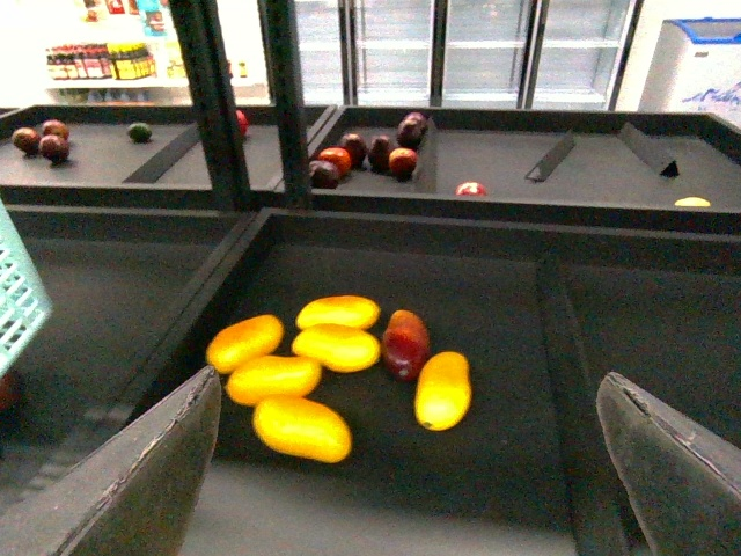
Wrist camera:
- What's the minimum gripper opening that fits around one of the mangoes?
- around 66 millimeters
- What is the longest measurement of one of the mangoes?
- around 119 millimeters
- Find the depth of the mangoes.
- around 519 millimeters
